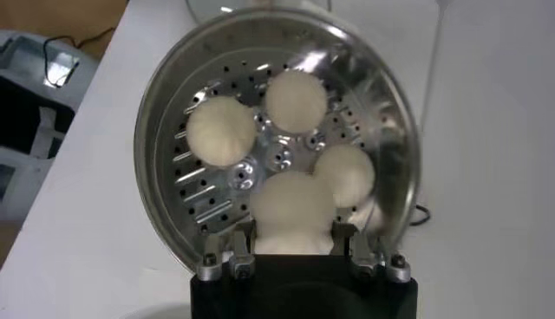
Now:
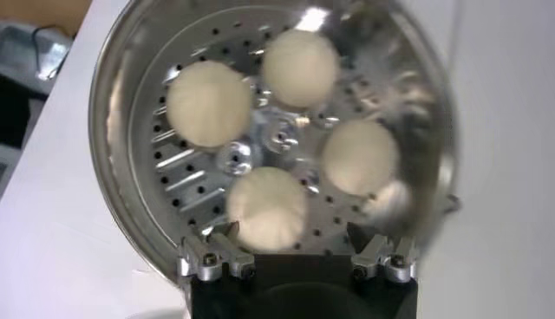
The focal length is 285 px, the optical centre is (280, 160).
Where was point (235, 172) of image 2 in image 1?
[240, 186]
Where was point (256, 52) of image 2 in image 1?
[259, 86]
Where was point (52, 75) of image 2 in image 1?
[60, 83]
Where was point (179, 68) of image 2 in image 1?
[195, 99]
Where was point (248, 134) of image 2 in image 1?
[251, 155]
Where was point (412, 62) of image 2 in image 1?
[388, 97]
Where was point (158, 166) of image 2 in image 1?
[177, 180]
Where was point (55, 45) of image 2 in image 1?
[63, 54]
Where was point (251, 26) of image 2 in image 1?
[255, 64]
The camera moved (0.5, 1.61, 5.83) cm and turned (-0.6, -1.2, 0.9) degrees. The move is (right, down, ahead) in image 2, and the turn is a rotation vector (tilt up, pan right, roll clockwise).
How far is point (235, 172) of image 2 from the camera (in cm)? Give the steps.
Match in image 1: (240, 186)
Lens distortion: small
Without the rotation = (240, 186) rotated by (0.6, 1.2, -0.9) degrees = (246, 184)
Shift in y = 184 - 172 = 12 px
Pixels from centre = 184 - 160 = 24 px
Depth = (focal length * move down - pixels from centre * move ahead) / shift = (285 * 1.61 - 24 * 5.83) / 12 = (458.85 - 139.92) / 12 = 318.93 / 12 = 26.6 cm
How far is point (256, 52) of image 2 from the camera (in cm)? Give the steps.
Match in image 1: (259, 86)
Lens distortion: small
Without the rotation = (259, 86) rotated by (0.6, 1.2, -0.9) degrees = (264, 83)
Shift in y = 83 - 52 = 31 px
Pixels from centre = 83 - 160 = -77 px
Depth = (focal length * move down - pixels from centre * move ahead) / shift = (285 * 1.61 - (-77) * 5.83) / 31 = (458.85 - (-448.91)) / 31 = 907.76 / 31 = 29.3 cm
